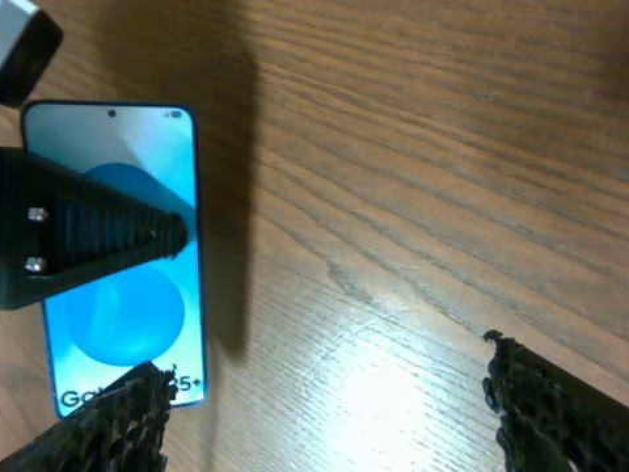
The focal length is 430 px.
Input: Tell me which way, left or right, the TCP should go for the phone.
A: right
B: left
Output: B
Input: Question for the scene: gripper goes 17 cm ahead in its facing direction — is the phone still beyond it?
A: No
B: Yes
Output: A
